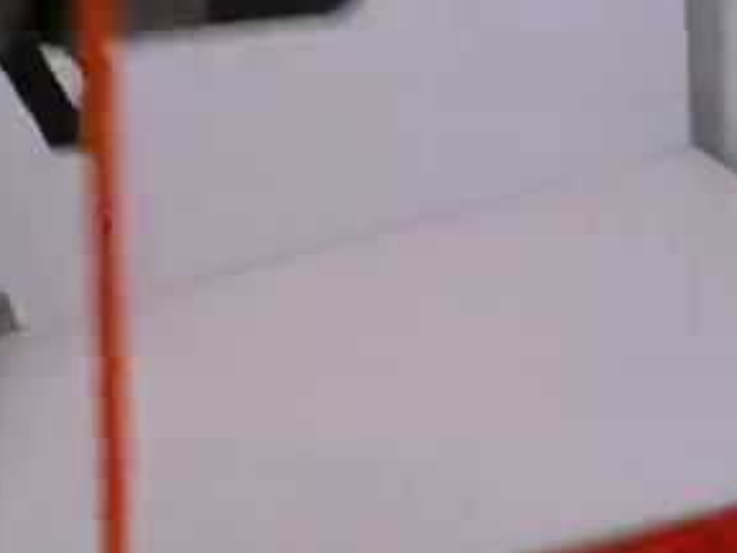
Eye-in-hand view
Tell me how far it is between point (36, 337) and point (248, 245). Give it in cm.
20.1

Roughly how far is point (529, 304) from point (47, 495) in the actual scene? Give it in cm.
37.1

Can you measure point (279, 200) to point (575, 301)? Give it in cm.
26.3

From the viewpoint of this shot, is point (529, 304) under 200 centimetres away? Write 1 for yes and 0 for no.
1

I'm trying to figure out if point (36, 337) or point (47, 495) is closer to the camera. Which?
point (47, 495)

